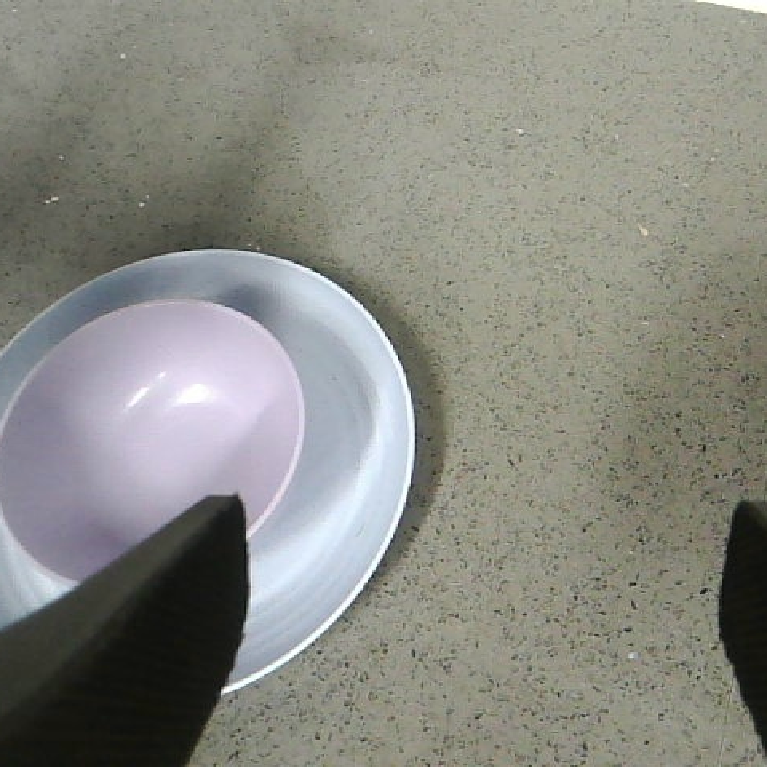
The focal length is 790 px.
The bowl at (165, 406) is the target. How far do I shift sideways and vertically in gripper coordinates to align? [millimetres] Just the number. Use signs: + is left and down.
+168, +98
